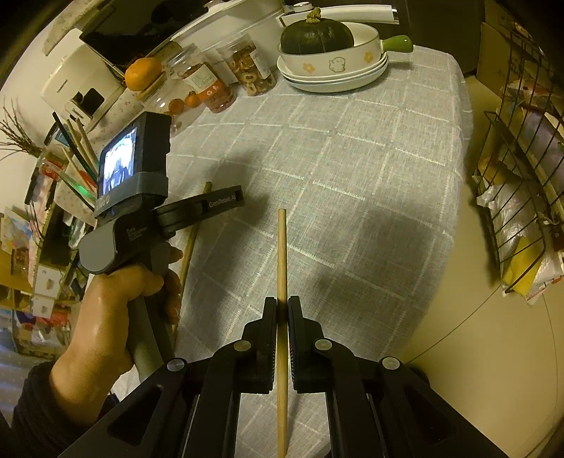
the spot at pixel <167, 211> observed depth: 12.8 centimeters.
